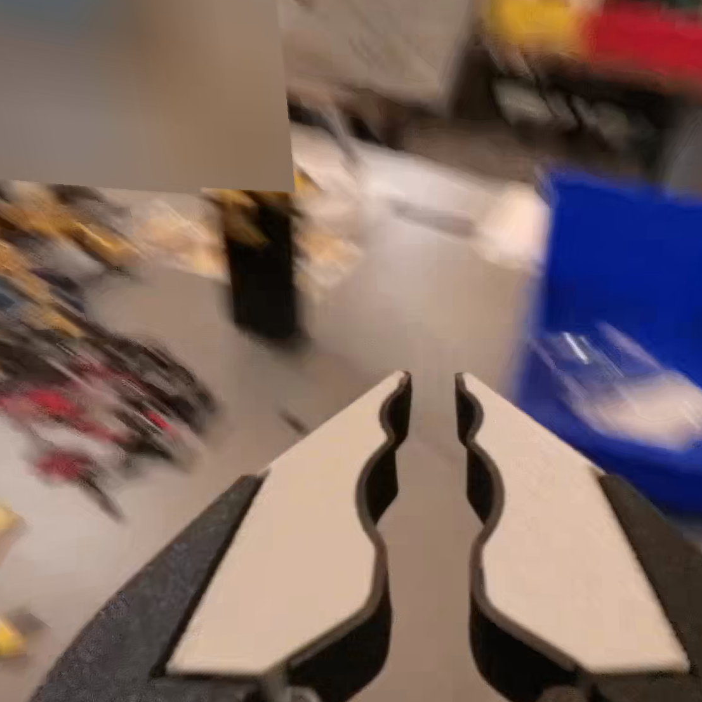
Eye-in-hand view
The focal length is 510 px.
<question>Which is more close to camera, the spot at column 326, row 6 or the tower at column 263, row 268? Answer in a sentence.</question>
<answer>Of the spot at column 326, row 6 and the tower at column 263, row 268, the shallower in depth is the tower at column 263, row 268.</answer>
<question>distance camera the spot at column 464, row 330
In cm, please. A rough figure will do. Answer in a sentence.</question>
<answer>The spot at column 464, row 330 sits 41 centimetres from the camera.</answer>
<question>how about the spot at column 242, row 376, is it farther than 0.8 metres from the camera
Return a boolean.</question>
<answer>false</answer>
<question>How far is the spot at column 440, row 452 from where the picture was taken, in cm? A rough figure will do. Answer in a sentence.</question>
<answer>Looking through the camera, the spot at column 440, row 452 is about 30 centimetres away.</answer>
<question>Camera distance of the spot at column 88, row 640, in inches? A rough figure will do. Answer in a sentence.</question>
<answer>The spot at column 88, row 640 is at a depth of 3 inches.</answer>
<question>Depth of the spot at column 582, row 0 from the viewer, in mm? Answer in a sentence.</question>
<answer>The distance from the camera to the spot at column 582, row 0 is 1781 millimetres.</answer>
